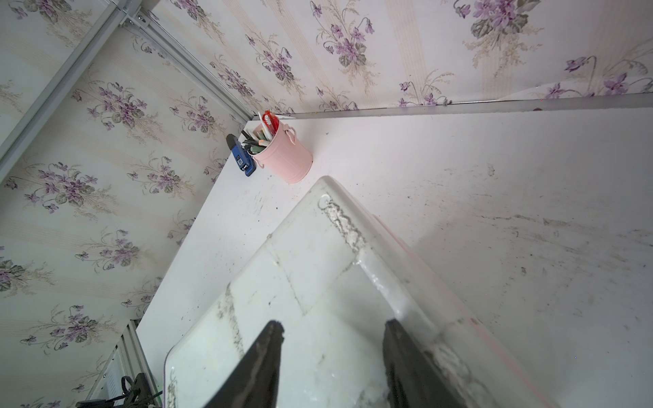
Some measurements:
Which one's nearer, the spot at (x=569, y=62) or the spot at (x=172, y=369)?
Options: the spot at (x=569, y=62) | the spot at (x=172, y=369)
the spot at (x=172, y=369)
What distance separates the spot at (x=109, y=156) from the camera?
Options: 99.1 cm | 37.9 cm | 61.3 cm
61.3 cm
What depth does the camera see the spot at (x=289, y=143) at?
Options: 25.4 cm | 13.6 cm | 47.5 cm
47.5 cm
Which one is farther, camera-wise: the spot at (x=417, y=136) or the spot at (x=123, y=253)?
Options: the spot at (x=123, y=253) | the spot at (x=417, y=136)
the spot at (x=123, y=253)
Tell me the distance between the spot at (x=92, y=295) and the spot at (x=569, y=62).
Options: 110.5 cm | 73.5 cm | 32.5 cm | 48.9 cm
110.5 cm
